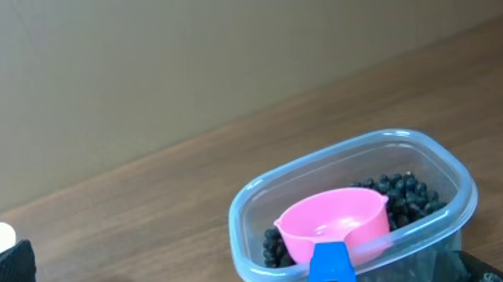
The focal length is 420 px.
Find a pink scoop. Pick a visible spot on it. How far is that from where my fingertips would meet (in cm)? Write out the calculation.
Where the fingertips would meet: pixel (238, 269), depth ≈ 9.5 cm
Pink scoop: pixel (342, 214), depth ≈ 29.3 cm
Forward = object depth - fingertip depth = 29.3 - 9.5 = 19.8 cm
Right of the fingertips ≈ 7.2 cm
Down from the fingertips ≈ 3.4 cm
Total distance = √(forward² + right² + down²) = √(19.8² + 7.2² + 3.4²) = 21.3 cm
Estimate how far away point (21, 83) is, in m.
0.59
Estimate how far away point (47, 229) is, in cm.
55.9
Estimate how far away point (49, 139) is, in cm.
62.6
